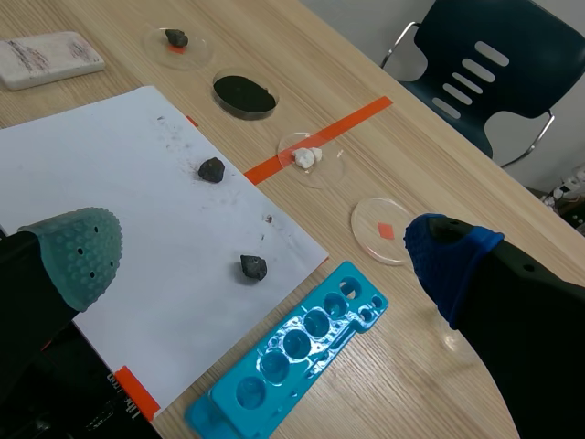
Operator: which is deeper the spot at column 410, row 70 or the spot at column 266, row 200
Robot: The farther one is the spot at column 410, row 70.
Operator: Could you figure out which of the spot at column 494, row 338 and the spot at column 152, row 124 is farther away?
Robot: The spot at column 152, row 124 is further away.
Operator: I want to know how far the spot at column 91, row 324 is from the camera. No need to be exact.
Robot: Close to 0.28 m.
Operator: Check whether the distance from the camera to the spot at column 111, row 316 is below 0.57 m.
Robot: Yes
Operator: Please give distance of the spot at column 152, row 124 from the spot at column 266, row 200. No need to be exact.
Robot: The distance is about 0.16 m.
